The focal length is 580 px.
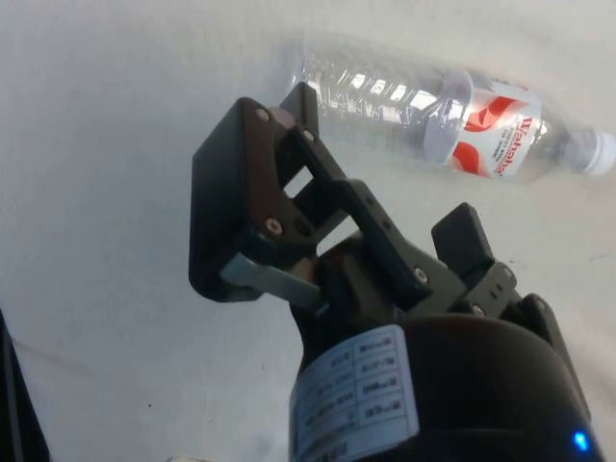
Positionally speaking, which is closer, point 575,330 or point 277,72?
point 277,72

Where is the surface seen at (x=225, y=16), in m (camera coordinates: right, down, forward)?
(-0.055, -0.147, 0.387)

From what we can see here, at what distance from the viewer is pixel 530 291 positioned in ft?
1.737

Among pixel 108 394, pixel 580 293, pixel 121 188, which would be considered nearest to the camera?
pixel 121 188

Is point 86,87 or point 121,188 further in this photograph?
point 121,188

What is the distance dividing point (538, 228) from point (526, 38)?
162mm

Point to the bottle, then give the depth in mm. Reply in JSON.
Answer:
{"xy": [451, 110], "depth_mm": 368}

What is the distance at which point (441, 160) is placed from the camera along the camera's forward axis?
0.388 m

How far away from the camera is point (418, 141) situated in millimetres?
430

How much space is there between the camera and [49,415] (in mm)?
616

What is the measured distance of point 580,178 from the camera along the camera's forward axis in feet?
1.521

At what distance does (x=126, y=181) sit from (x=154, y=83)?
0.279ft

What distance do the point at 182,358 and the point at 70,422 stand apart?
0.519ft

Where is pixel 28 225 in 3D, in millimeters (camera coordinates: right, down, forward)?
(-228, -13, 478)

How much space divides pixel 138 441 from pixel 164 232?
0.285m

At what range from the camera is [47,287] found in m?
0.515

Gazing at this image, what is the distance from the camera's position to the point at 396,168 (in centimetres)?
45.5

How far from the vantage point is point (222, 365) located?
0.578 metres
